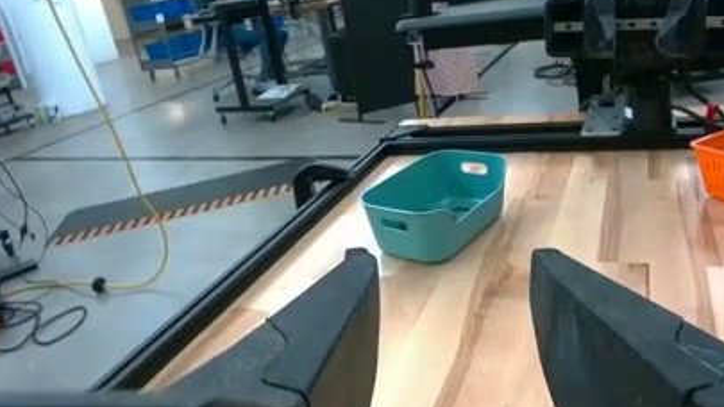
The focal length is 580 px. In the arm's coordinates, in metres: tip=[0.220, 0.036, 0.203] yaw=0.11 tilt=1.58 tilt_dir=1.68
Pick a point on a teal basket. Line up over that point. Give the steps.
Teal basket: at (420, 227)
Where the gripper would land: below the image
Offset right in the image ≈ -0.017 m
Offset up in the image ≈ 0.385 m
Image right, in the arm's axes = (cos(yaw), sin(yaw)) = (cos(0.11), sin(0.11)) = (0.994, 0.110)
Image up, in the arm's axes = (-sin(yaw), cos(yaw)) = (-0.110, 0.994)
Move = offset right × image right + offset up × image up = -0.017 × (0.994, 0.110) + 0.385 × (-0.110, 0.994) = (-0.059, 0.381) m
Goal = tip + move = (0.220, 0.036) + (-0.059, 0.381) = (0.161, 0.417) m
Length of the move = √((-0.059)² + 0.381²) = 0.386 m
Lined up before the move (within 0.02 m)? 0.386 ≥ 0.02, so no
